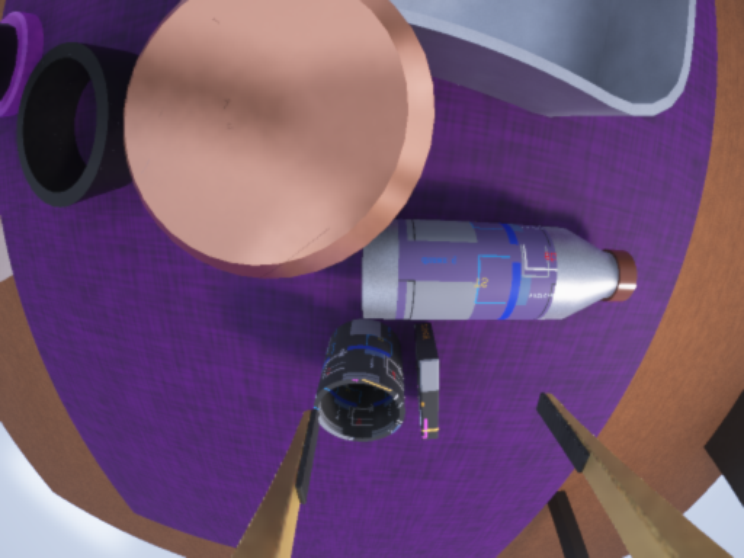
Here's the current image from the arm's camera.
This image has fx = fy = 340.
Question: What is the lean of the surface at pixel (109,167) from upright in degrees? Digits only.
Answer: 0

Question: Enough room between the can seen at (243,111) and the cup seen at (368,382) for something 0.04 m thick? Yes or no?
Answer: Yes.

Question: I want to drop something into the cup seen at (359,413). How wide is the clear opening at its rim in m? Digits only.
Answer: 0.04

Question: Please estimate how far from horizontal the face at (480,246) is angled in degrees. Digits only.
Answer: 49

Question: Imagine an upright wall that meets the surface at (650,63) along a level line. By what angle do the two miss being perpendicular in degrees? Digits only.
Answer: 90

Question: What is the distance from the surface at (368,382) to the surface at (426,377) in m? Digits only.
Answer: 0.04

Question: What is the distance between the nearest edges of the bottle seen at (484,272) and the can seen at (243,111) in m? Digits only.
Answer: 0.02

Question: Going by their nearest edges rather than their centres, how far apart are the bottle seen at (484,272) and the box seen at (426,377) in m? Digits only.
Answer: 0.02

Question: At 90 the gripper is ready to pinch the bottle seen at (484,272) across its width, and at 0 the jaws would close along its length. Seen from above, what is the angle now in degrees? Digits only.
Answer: 2

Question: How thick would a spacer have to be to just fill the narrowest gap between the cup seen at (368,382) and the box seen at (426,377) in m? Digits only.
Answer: 0.01

